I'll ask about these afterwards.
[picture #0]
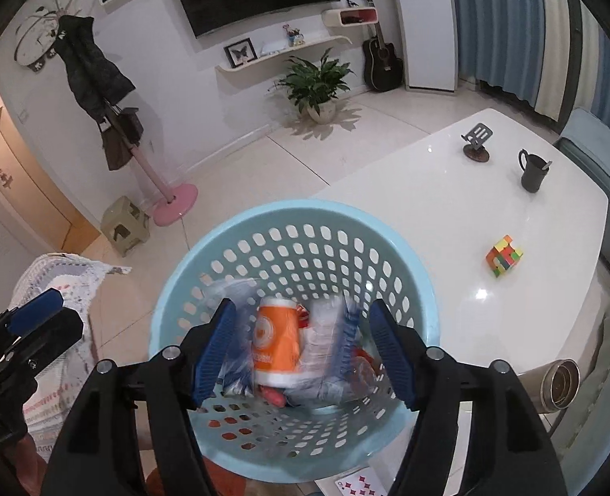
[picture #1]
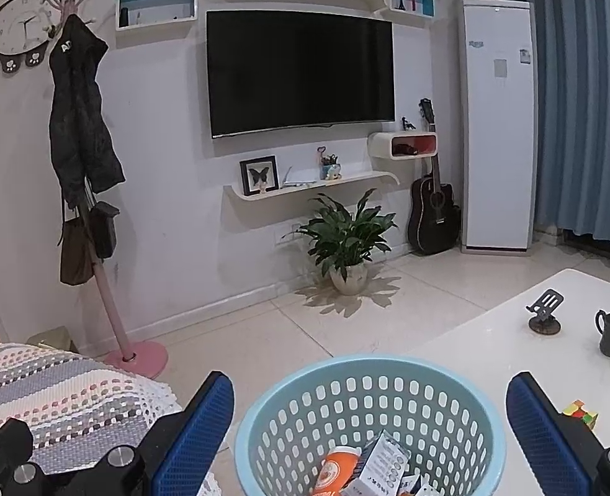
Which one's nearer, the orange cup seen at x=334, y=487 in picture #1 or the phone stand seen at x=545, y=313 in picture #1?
Going with the orange cup.
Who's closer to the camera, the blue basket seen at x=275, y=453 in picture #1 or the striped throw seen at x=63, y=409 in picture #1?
The striped throw is closest.
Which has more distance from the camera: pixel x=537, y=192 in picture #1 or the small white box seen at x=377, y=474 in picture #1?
Pixel x=537, y=192 in picture #1 lies farther out.
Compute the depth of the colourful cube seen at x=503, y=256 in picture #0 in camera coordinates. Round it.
Approximately 36 cm.
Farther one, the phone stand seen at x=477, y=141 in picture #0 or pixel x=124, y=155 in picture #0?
Pixel x=124, y=155 in picture #0, it's more distant.
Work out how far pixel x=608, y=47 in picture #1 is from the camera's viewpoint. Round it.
156 cm from the camera.
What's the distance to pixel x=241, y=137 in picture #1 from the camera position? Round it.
It's about 183 cm away.
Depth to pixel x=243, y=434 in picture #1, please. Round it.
Looks like 35 cm.
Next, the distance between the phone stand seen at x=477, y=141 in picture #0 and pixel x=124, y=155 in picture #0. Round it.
approx 157 cm
